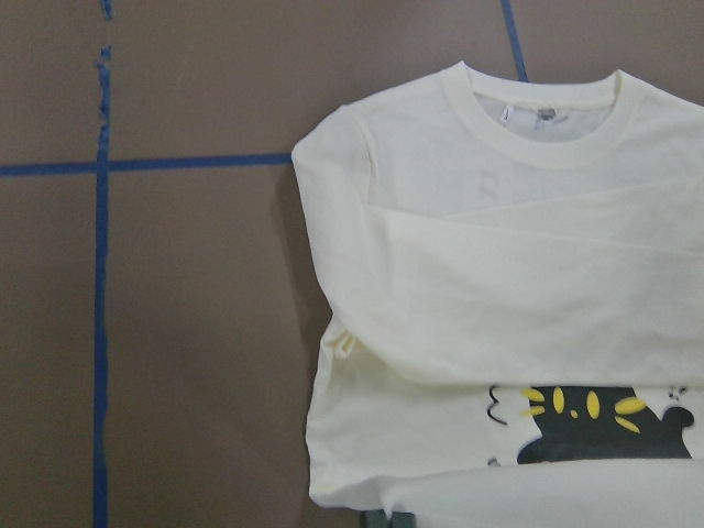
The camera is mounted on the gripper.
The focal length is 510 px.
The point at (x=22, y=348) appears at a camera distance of 39 cm.
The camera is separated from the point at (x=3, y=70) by 45 cm.
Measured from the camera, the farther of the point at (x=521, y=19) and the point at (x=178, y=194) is the point at (x=521, y=19).
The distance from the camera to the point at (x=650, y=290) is 47 cm.
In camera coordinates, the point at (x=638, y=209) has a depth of 49 cm.
